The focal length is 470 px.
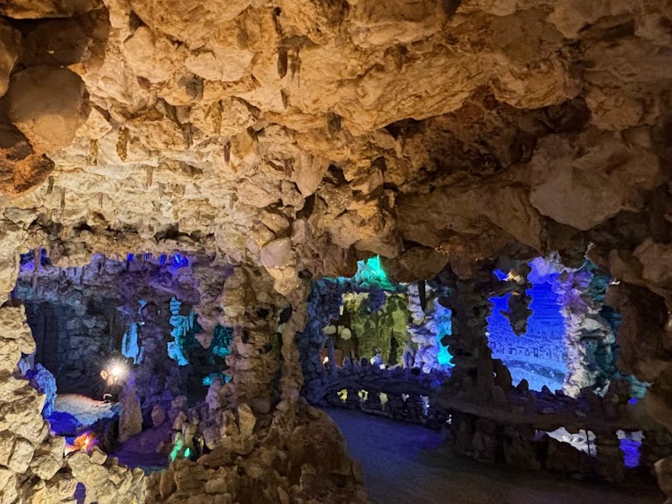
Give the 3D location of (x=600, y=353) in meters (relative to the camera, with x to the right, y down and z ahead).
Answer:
(7.47, 2.99, 15.39)

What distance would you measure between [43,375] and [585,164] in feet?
48.7

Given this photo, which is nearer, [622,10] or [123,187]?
[622,10]

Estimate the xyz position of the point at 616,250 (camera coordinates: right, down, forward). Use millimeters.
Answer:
(2130, -10, 4157)

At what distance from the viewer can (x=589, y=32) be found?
2.75 meters

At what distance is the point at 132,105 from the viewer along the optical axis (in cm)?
291

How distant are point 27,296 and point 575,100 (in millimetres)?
17337

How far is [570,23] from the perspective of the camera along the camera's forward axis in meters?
2.52

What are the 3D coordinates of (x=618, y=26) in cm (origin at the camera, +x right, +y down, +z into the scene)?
(139, -116, 271)

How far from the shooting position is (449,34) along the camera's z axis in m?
2.73

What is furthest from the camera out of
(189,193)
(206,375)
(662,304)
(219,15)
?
(206,375)

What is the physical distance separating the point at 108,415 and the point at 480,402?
1037 cm

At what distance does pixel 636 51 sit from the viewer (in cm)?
277

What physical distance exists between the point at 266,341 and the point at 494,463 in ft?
17.1

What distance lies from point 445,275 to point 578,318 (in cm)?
631

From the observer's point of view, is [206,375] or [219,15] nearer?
[219,15]

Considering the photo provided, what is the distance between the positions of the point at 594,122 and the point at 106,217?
566 cm

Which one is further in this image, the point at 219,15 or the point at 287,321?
the point at 287,321

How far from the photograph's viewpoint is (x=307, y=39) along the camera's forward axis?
262 centimetres

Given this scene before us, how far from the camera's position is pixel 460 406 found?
1073cm

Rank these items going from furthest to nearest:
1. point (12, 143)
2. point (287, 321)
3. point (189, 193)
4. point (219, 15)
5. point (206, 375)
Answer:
point (206, 375), point (287, 321), point (189, 193), point (219, 15), point (12, 143)

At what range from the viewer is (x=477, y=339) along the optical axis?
37.4 feet

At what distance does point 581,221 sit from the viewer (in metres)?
4.16
